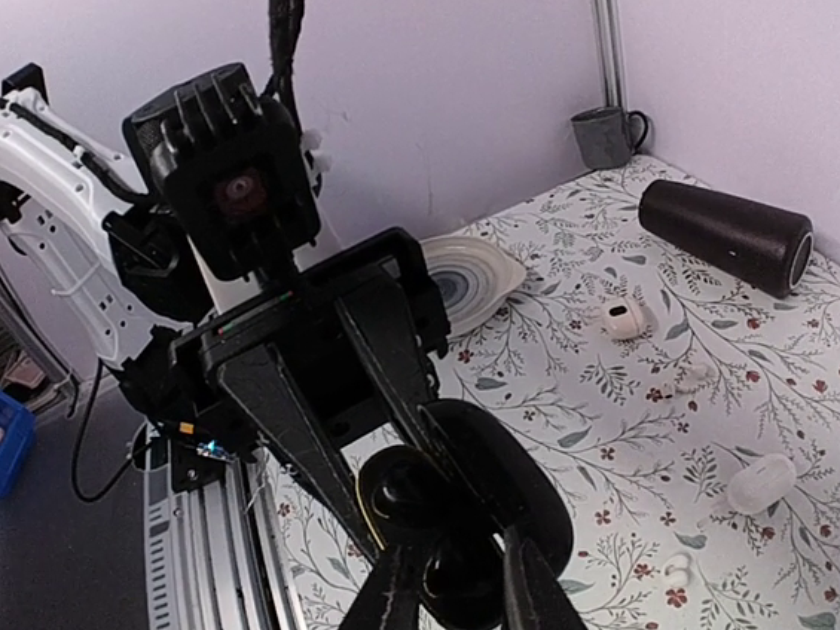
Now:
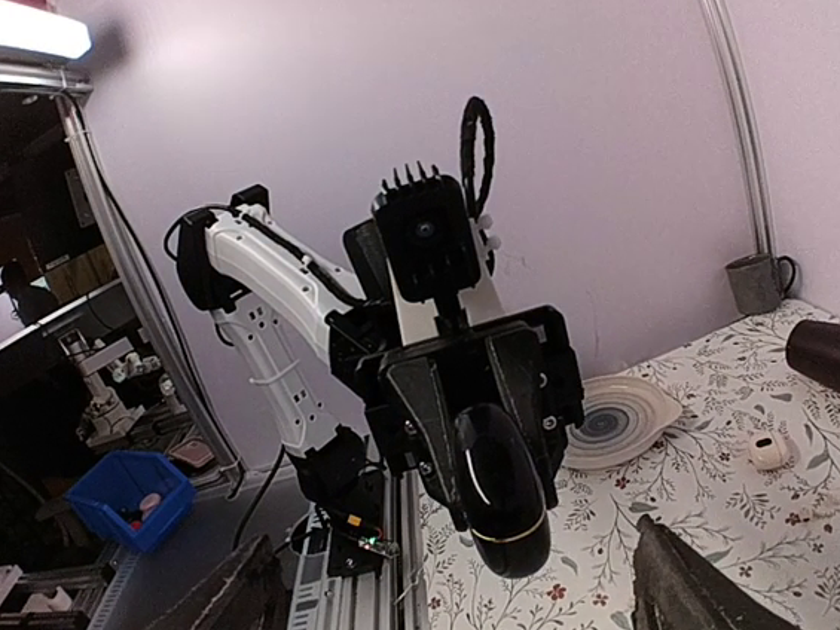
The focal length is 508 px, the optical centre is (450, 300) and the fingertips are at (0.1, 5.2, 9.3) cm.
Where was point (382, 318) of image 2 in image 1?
[172, 228]
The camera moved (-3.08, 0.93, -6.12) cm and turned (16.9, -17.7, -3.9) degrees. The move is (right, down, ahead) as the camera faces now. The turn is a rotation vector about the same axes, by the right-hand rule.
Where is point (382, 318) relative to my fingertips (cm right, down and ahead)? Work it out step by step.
In image 1: (172, 228)
Lens distortion: too large to triangulate
Depth ≈ 34.0 cm
Right of the camera = (x - centre x) × depth / focal length = (382 - 450) × 34.0 / 508 = -4.6 cm
Down from the camera = (y - centre y) × depth / focal length = (318 - 300) × 34.0 / 508 = 1.2 cm
From the fingertips = (right, down, depth) - fingertips = (-4.6, 1.2, 34.0) - (0.1, 5.2, 9.3) = (-4.7, -4.0, 24.7) cm
Between the fingers? no
